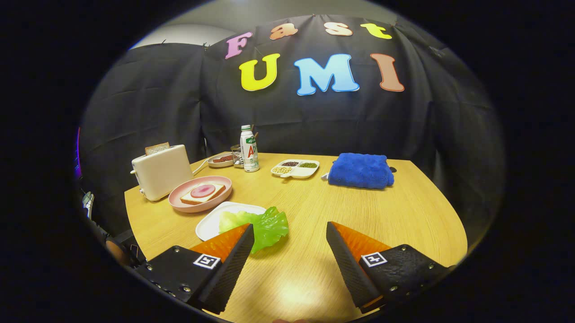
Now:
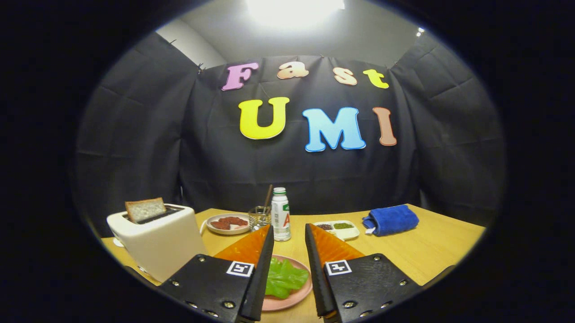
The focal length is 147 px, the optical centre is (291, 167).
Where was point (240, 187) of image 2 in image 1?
hidden
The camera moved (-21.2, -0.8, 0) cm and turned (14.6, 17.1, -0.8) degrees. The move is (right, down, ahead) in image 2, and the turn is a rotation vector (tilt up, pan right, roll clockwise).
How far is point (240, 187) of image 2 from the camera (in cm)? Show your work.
In image 1: hidden, so can't triangulate
Estimated depth ≈ 78.4 cm
